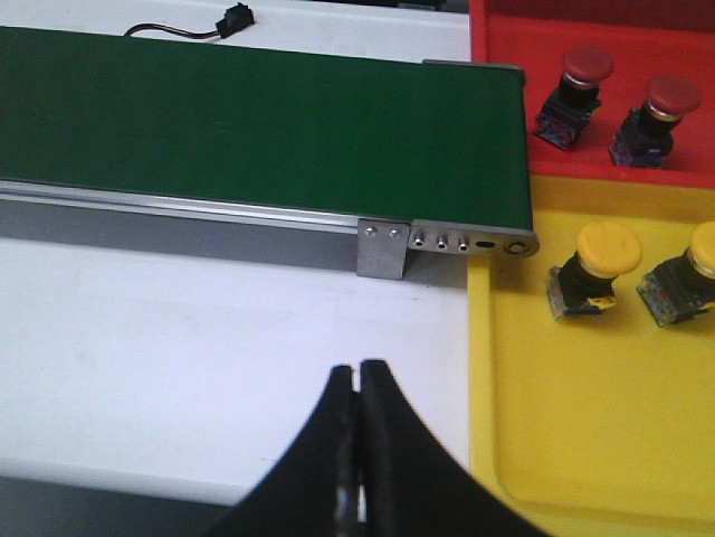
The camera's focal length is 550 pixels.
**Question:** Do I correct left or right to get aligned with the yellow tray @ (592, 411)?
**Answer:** Right, that's it.

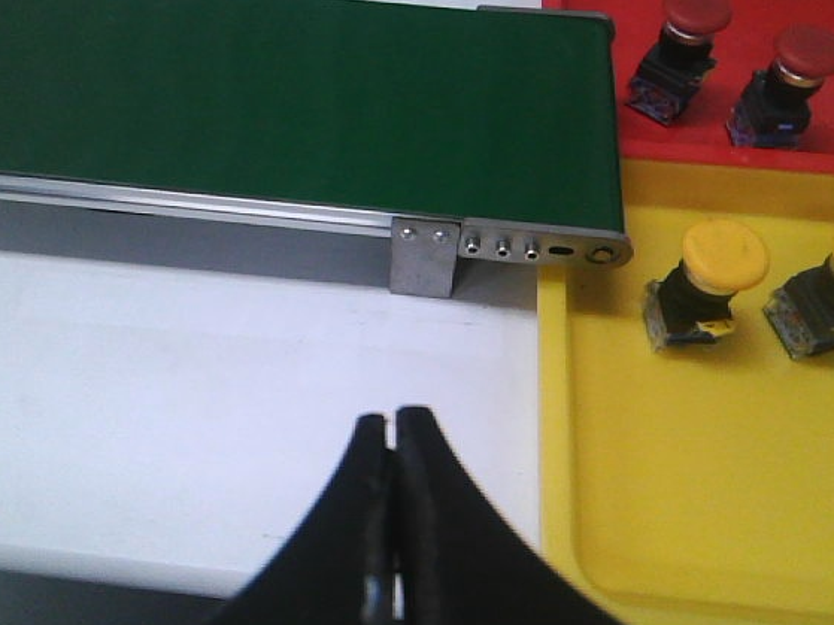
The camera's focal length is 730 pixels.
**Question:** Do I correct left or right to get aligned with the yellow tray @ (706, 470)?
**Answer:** Right, that's it.

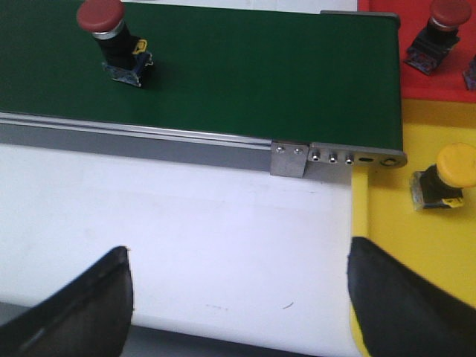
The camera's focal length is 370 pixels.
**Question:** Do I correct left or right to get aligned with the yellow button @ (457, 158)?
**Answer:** Right, that's it.

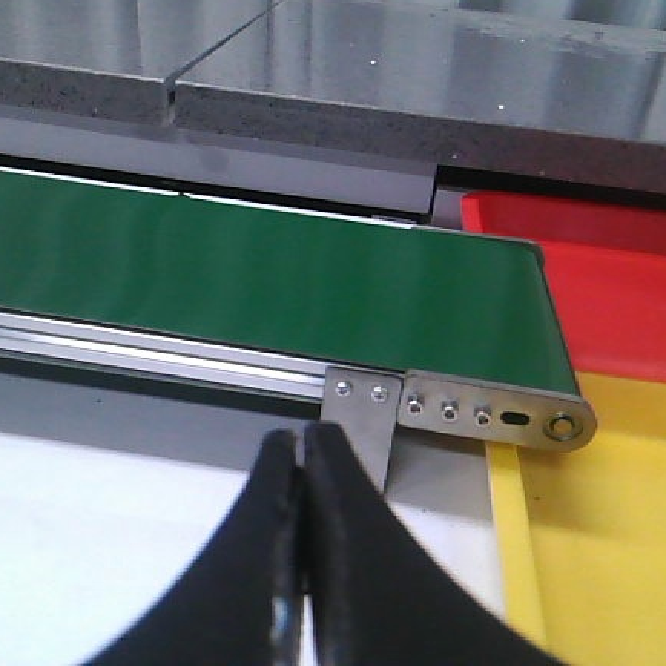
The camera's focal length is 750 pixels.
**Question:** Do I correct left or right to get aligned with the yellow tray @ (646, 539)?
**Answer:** Right, that's it.

